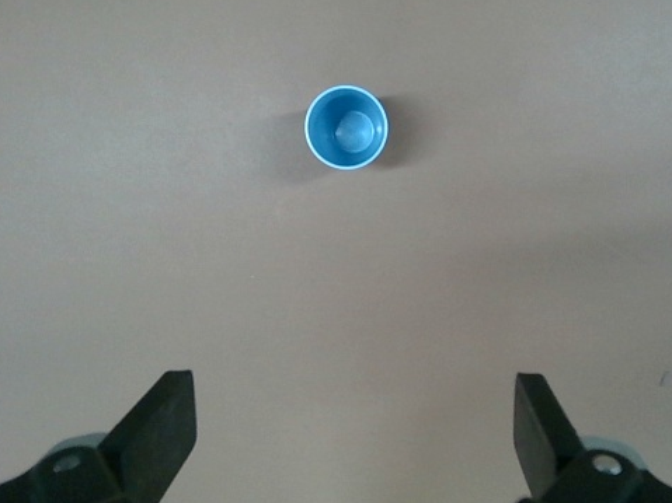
vertical offset of the blue cup from the tool axis in the gripper frame, in inches?
According to the wrist camera, the blue cup sits relative to the claw's center line at 4.2 inches up.
How far must you still advance to be level with the blue cup, in inches?
The forward offset of the blue cup from the gripper's fingertips along the gripper's pointing direction is 17.1 inches.
Horizontal alignment with the blue cup requires moving which way, left or right?
To bring the tool in line with the blue cup, nudge it left.
